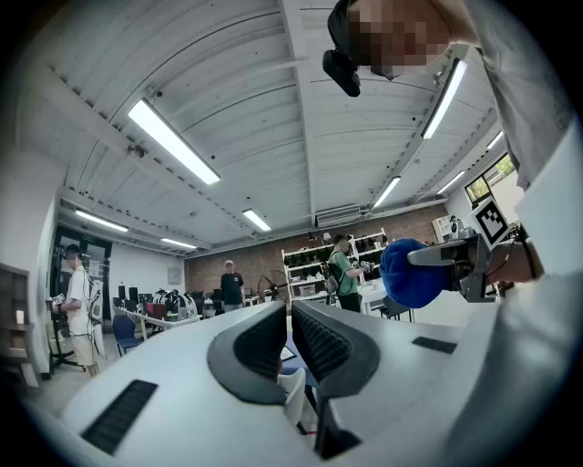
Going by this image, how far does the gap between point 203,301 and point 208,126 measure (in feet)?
10.805

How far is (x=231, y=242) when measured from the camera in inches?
183.99

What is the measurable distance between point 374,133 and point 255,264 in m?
4.467

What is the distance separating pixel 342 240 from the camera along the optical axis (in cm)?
190.0

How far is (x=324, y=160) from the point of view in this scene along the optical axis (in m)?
2.059

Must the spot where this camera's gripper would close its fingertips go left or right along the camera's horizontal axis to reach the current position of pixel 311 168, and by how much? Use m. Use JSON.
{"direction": "right", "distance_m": 0.351}

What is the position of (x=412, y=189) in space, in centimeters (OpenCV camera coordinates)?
(366.0, -128.3, 313.1)

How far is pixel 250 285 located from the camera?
427.6cm

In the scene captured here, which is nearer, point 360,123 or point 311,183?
point 360,123

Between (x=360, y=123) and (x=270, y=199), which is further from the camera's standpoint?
(x=270, y=199)

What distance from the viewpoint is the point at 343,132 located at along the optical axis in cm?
158.8

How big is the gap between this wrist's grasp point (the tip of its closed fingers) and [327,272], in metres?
1.819

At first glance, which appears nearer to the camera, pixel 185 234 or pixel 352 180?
pixel 352 180

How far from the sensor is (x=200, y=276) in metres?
4.597

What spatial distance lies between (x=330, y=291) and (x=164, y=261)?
5339mm

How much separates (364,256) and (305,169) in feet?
8.572

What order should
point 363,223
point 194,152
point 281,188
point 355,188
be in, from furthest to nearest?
point 363,223 > point 355,188 > point 281,188 > point 194,152

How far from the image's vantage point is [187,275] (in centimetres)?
478.7

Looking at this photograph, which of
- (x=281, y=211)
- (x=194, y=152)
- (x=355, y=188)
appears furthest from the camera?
(x=281, y=211)

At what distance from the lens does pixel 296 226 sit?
14.502 ft

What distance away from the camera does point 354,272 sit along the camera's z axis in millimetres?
1640

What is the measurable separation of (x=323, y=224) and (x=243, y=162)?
297.2 centimetres

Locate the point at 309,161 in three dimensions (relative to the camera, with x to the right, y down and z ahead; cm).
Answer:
(29.9, -99.6, 179.1)

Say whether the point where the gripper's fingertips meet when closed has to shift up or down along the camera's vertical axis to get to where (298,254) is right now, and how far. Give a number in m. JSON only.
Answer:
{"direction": "down", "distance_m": 0.537}

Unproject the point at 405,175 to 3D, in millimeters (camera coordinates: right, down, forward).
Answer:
(2770, -1345, 2505)

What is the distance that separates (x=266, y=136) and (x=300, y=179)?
1.073 metres

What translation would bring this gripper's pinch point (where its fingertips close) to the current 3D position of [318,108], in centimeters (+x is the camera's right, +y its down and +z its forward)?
(34.2, -147.9, 113.4)
